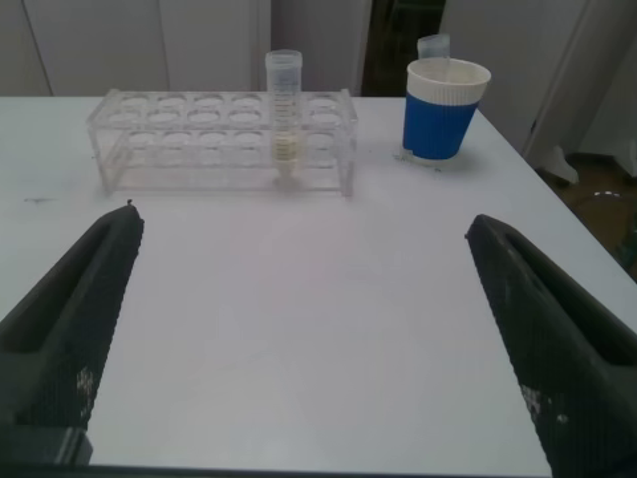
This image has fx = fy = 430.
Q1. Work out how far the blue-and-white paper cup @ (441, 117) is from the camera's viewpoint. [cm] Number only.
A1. 41.7

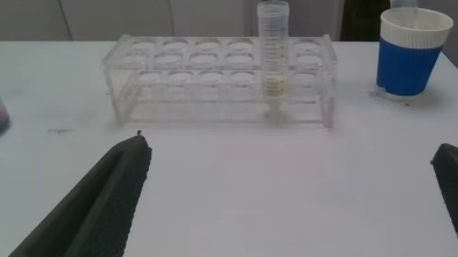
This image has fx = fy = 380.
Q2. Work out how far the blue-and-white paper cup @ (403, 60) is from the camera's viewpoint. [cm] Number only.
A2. 42.2

